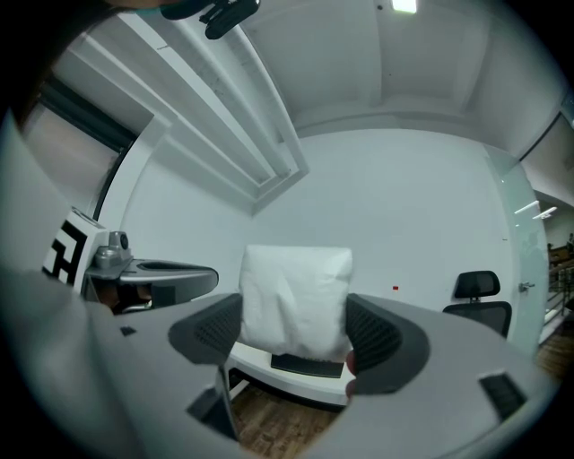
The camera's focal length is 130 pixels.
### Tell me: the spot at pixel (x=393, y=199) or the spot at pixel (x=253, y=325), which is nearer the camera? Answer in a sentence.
Of the spot at pixel (x=393, y=199) and the spot at pixel (x=253, y=325), the one in front from the camera's view is the spot at pixel (x=253, y=325).

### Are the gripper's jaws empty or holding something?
They are holding a soft white object between them.

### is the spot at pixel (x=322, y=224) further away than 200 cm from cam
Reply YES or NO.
NO

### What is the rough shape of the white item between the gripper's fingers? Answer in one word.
Square

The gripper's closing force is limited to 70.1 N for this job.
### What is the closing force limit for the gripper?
The closing force limit is 70.1 N.

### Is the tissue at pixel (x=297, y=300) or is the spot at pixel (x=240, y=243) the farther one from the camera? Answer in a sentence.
Of the tissue at pixel (x=297, y=300) and the spot at pixel (x=240, y=243), the camera is farther from the spot at pixel (x=240, y=243).

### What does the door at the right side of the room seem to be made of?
It seems to be made of glass.

